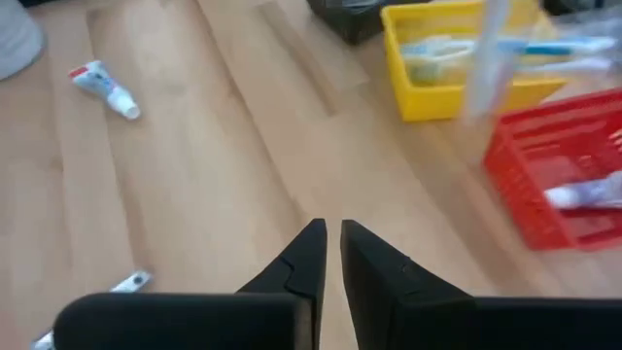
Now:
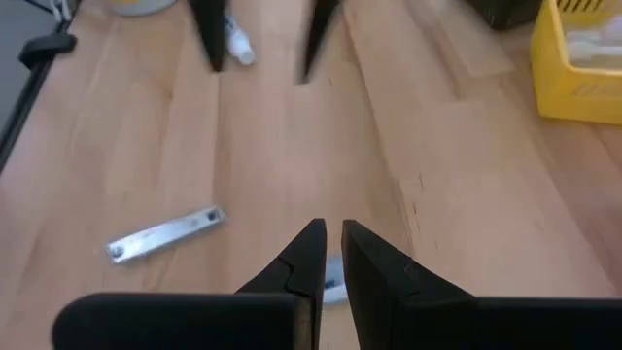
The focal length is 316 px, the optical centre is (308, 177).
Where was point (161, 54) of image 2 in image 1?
[36, 124]
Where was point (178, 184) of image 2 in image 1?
[95, 257]
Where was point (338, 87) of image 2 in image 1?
[228, 124]
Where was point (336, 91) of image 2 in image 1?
[227, 129]
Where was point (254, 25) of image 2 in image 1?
[131, 74]
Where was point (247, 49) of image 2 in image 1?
[131, 104]
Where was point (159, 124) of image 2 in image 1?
[57, 202]
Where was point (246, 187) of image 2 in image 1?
[164, 242]
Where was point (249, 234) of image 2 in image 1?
[178, 285]
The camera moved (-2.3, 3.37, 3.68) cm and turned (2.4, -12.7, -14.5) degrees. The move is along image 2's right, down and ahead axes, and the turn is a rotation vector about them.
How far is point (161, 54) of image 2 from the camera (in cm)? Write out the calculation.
In image 1: (36, 124)
Lens distortion: small
Corrected for the turn = (36, 124) rotated by (-2.4, 12.7, 14.5) degrees = (157, 95)
Parallax in y = 95 - 54 = 41 px
Pixels from centre = 95 - 177 = -82 px
Depth = (focal length * move down - pixels from centre * move ahead) / parallax = (316 * 3.37 - (-82) * 3.68) / 41 = (1064.92 - (-301.76)) / 41 = 1366.68 / 41 = 33.3 cm
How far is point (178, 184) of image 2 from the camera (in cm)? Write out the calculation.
In image 1: (95, 257)
Lens distortion: small
Corrected for the turn = (95, 257) rotated by (-2.4, 12.7, 14.5) degrees = (170, 219)
Parallax in y = 219 - 184 = 35 px
Pixels from centre = 219 - 177 = 42 px
Depth = (focal length * move down - pixels from centre * move ahead) / parallax = (316 * 3.37 - 42 * 3.68) / 35 = (1064.92 - 154.56) / 35 = 910.36 / 35 = 26.0 cm
